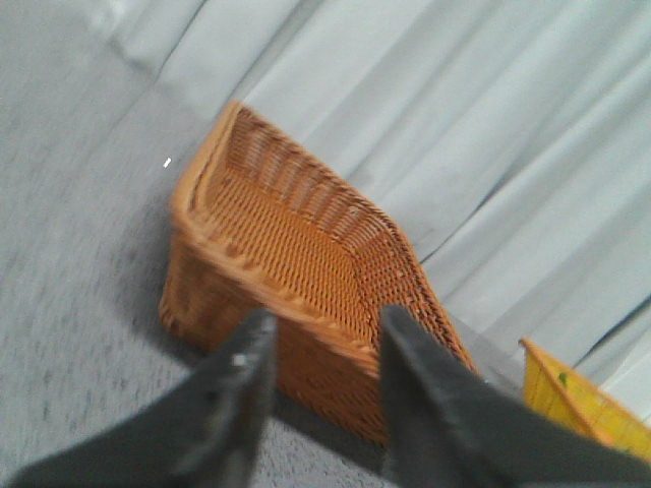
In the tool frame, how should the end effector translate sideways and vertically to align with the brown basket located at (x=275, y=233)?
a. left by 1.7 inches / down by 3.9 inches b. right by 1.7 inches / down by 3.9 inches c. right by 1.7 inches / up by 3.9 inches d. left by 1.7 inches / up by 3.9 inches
a.
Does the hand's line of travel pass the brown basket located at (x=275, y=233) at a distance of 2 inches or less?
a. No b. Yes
a.
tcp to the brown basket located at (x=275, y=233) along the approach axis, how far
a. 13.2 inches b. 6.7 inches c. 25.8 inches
a.
